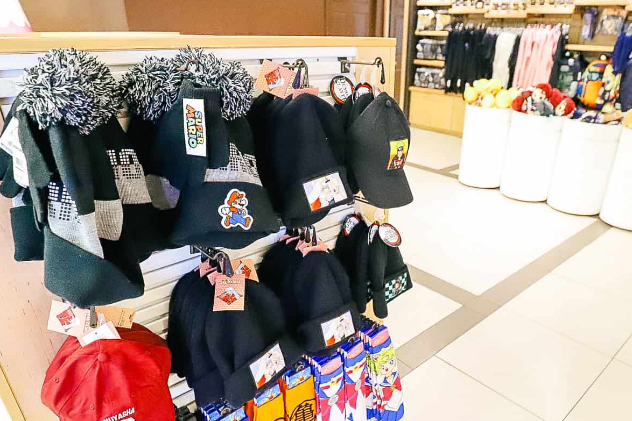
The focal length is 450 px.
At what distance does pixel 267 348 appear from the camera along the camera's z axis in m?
1.12

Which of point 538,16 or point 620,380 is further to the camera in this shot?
point 538,16

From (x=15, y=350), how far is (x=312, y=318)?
0.66 m

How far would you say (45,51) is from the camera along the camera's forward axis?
2.94 ft

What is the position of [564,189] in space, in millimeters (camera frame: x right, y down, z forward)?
(2253, -188, 3863)

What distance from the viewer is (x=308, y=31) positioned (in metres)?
6.86

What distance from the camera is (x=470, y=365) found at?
6.98 feet

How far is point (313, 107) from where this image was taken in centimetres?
104

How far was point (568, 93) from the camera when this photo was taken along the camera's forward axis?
541 centimetres

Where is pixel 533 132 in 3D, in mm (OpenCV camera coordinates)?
(1971, -699, 3934)

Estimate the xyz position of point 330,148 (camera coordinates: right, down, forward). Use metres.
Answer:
(0.04, -0.14, 1.07)

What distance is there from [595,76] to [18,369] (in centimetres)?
608

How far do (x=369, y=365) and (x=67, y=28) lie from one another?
526 centimetres

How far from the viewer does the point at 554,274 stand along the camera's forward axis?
2931mm

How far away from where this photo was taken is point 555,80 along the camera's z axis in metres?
5.56

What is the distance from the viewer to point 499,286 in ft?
9.24

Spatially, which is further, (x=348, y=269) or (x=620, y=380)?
(x=620, y=380)

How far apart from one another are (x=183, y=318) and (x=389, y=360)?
692 millimetres

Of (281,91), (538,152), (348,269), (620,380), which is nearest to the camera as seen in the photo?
(281,91)

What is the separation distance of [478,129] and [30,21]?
4.63m

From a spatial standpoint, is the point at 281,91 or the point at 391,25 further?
the point at 391,25

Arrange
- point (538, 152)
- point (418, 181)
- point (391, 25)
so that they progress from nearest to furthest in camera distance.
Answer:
1. point (538, 152)
2. point (418, 181)
3. point (391, 25)

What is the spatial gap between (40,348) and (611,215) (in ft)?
13.3
